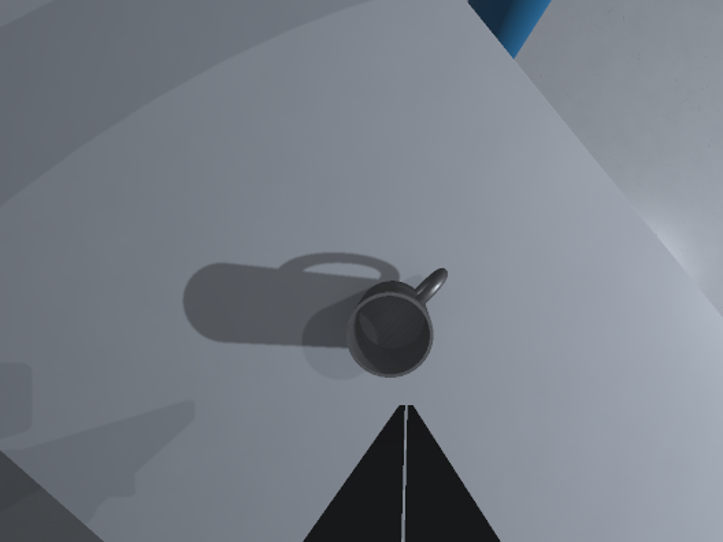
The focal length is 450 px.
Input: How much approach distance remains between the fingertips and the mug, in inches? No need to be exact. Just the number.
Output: 12
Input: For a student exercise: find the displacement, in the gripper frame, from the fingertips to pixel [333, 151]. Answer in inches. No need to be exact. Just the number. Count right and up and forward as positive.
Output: (-3, +6, +12)
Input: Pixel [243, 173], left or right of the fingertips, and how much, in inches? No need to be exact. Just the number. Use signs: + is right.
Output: -7
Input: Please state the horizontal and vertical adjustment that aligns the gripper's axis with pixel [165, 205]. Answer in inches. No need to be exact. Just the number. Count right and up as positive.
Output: (-10, +4)
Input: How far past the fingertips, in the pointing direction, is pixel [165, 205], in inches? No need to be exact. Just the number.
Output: 12
